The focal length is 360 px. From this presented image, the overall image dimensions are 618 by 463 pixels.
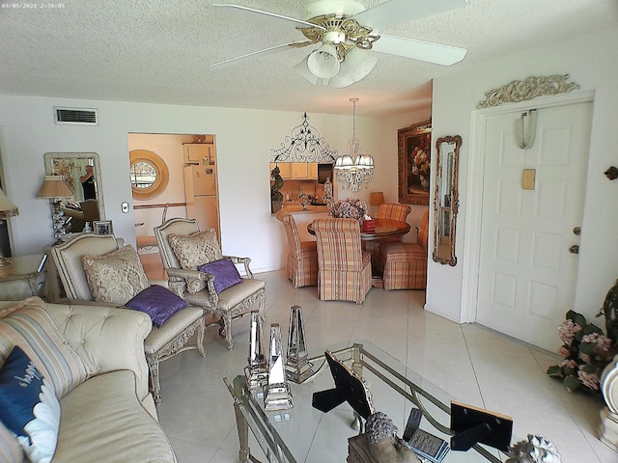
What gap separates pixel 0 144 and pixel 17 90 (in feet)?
2.17

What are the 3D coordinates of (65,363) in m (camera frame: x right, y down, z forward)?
(-1.18, 0.64, 1.77)

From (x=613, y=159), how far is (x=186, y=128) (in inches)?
174

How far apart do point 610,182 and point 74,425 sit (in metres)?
3.32

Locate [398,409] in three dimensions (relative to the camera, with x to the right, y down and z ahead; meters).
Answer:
(0.52, 1.04, 2.12)

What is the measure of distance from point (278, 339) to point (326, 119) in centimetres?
462

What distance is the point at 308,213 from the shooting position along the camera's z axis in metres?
5.91

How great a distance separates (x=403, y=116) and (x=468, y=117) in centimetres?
269

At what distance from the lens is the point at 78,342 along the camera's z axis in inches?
74.9

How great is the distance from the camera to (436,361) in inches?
114

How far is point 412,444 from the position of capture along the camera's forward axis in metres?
1.42

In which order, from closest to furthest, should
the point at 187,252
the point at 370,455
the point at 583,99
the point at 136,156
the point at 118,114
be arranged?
the point at 370,455 → the point at 583,99 → the point at 187,252 → the point at 118,114 → the point at 136,156

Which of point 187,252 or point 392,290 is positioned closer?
point 187,252

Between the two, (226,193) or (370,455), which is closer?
(370,455)

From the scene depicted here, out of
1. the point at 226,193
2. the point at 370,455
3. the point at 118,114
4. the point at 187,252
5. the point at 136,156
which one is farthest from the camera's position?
the point at 136,156

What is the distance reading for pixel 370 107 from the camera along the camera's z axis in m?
5.21

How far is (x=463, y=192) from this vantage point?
3.45 m

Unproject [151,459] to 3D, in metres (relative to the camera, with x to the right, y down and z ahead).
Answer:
(-0.59, 0.86, 1.37)

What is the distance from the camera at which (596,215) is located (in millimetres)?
2514

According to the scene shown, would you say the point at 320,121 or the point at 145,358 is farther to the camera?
the point at 320,121

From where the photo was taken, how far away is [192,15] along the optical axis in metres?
2.04

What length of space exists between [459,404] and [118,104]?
15.2 feet

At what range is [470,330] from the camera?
3445 mm
